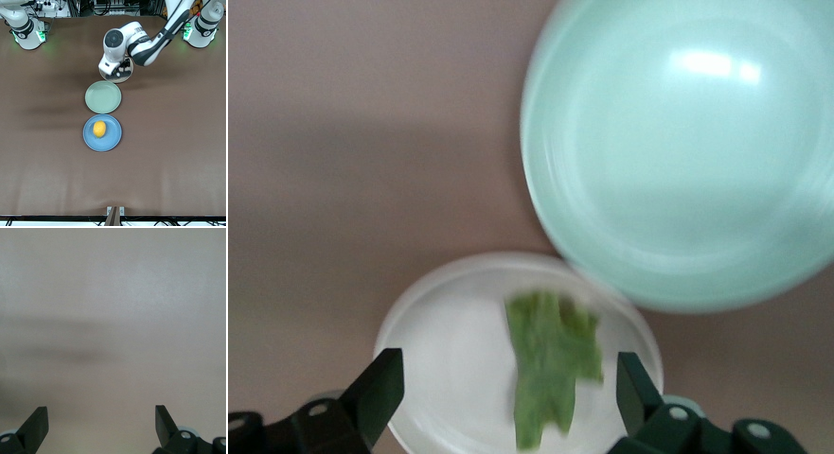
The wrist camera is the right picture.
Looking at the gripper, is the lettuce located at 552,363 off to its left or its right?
right

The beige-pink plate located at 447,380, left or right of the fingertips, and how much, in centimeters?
left by 5.5

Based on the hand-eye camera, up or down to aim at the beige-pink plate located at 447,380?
down

